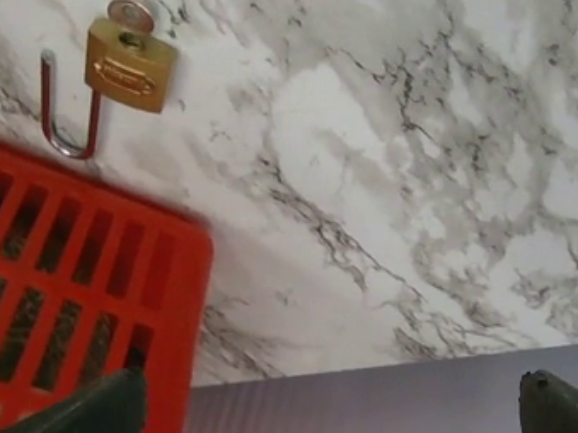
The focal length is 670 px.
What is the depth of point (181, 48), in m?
0.241
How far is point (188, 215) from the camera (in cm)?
32.5
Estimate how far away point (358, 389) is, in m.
0.461
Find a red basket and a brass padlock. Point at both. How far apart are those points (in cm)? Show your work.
Red basket: pixel (77, 280), depth ≈ 28.0 cm
Brass padlock: pixel (130, 63), depth ≈ 23.4 cm
Difference in the image plane ≈ 8.4 cm
Depth difference = 28.0 − 23.4 = 4.6 cm
Straight-line distance = √(difference in the image plane² + depth difference²) = √(8.4² + 4.6²) = 9.6 cm
